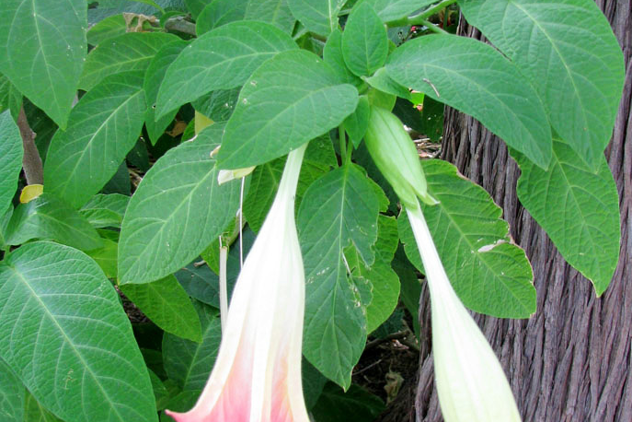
narrower than 2cm, the green leaf @ (329, 268)?
no
Determine the length of the green leaf @ (329, 268). Tell me briefly.
The object referred to as the green leaf @ (329, 268) is roughly 13.2cm long.
How far does the pink trumpet-shaped flower @ (258, 362) lie from the point of view of this shot? Tell me briefly.
Measured from the camera, the pink trumpet-shaped flower @ (258, 362) is 60.1cm away.
What depth would a depth sensor at the camera report for the green leaf @ (329, 268)? Tell me briefly.
The camera sees the green leaf @ (329, 268) at a depth of 74.1cm.
